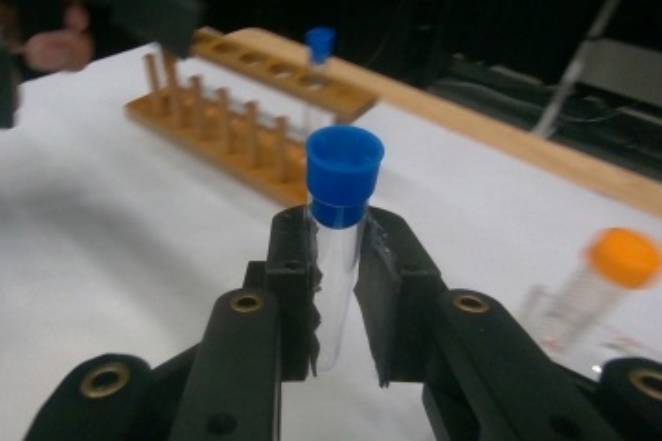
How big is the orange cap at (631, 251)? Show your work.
Real span ≈ 2.0 cm
Edges: (607, 276), (646, 237)
Apparent span = sqrt((646 - 607)^2 + (276 - 237)^2) = 55 px
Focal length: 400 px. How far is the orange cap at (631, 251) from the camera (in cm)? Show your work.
Distance = focal length * real span / apparent span = 400 * 2.0 / 55 = 14.5 cm
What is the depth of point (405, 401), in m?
0.22
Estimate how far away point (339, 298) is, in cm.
9.3
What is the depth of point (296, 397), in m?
0.21
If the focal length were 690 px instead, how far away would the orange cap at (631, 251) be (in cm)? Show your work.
Distance = focal length * real span / apparent span = 690 * 2.0 / 55 = 25.1 cm
